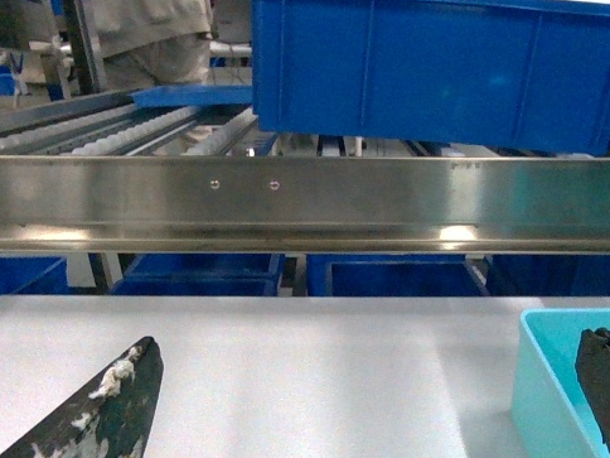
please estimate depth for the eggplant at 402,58 not in this picture
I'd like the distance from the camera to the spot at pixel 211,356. 50.9 cm
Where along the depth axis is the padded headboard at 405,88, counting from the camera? can't see any padded headboard
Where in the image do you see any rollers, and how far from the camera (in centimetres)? 110,141, 75.9 cm
